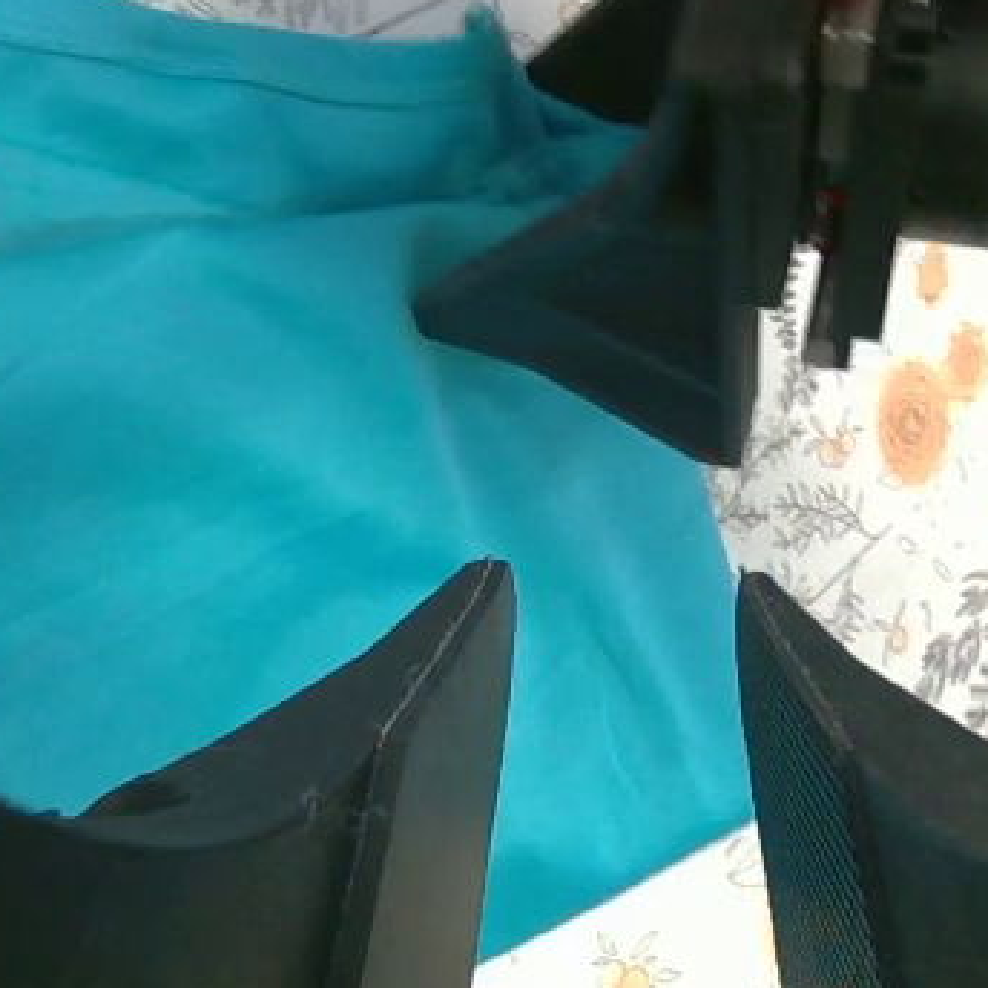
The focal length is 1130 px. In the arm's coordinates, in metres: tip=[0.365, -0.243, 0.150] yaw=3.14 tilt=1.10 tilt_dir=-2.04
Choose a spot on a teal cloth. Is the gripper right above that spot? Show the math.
Teal cloth: at (104, 446)
Going straight down, the gripper lands at: (271, 563)
Gap right in the image ≈ -0.035 m
Gap up in the image ≈ 0.023 m
Image right, in the arm's axes = (cos(yaw), sin(yaw)) = (cos(3.14), sin(3.14)) = (-1.000, 0.002)
Image up, in the arm's axes = (-sin(yaw), cos(yaw)) = (-0.002, -1.000)
Move = gap right × image right + gap up × image up = -0.035 × (-1.000, 0.002) + 0.023 × (-0.002, -1.000) = (0.035, -0.023) m
Target = tip + move = (0.365, -0.243) + (0.035, -0.023) = (0.400, -0.266) m
Length of the move = √(0.035² + (-0.023)²) = 0.042 m
Lined up (within 0.02 m)? 0.042 ≥ 0.02, so no
